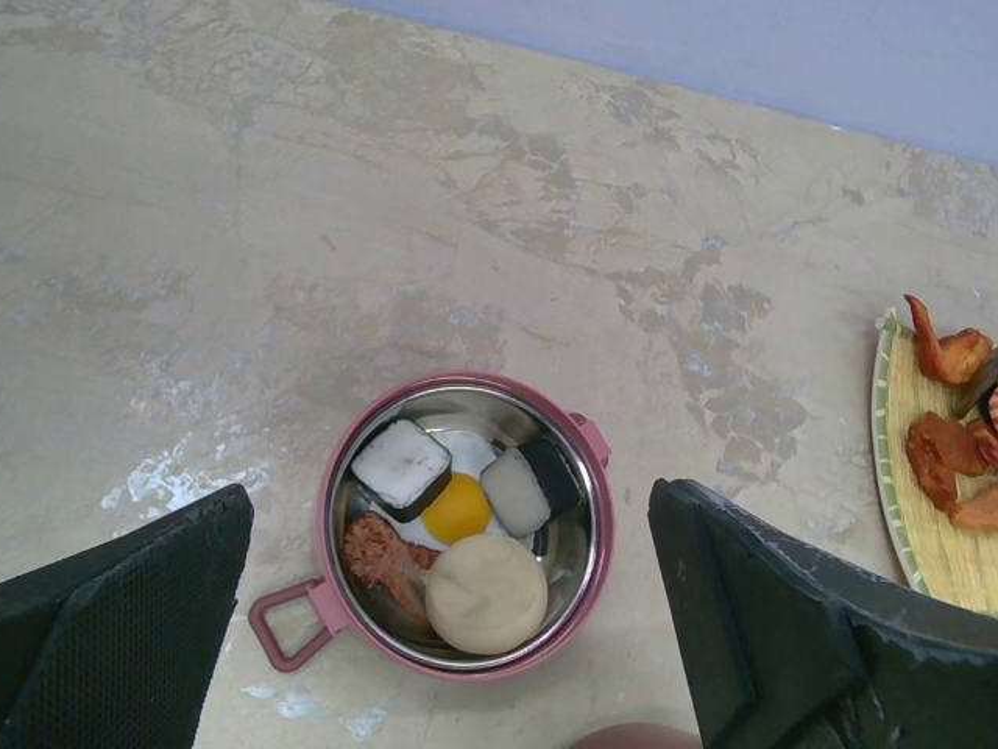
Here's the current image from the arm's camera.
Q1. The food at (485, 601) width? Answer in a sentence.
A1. The span of the food at (485, 601) from edge to edge is 56 millimetres.

